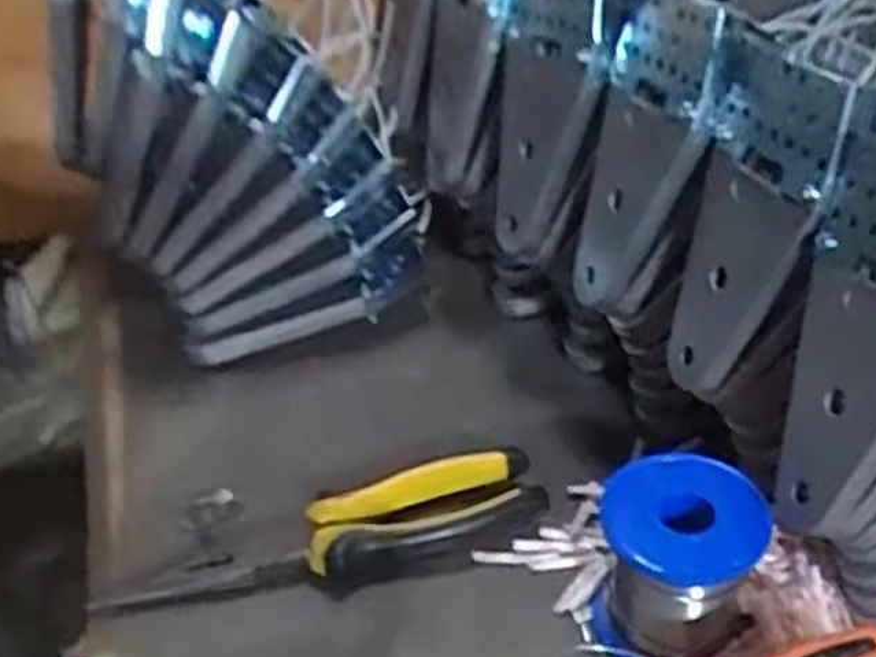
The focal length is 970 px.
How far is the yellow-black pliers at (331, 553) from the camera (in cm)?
42.0
